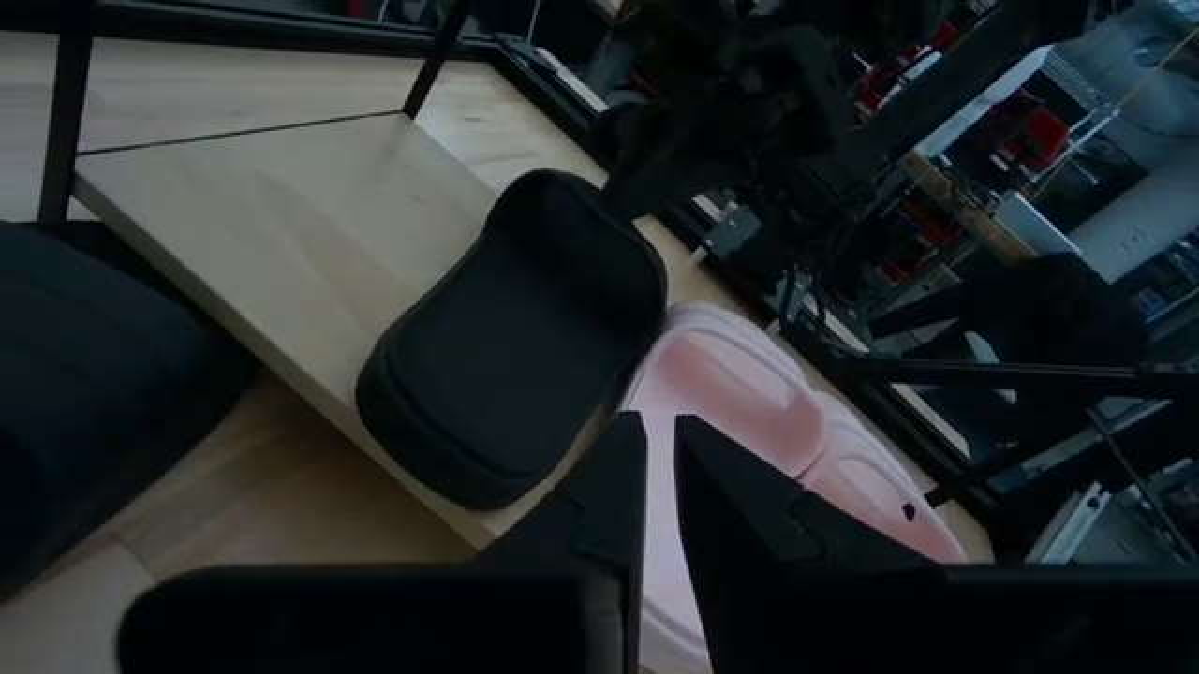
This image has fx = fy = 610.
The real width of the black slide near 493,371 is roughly 82 millimetres.
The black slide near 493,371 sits 227 millimetres from the camera.
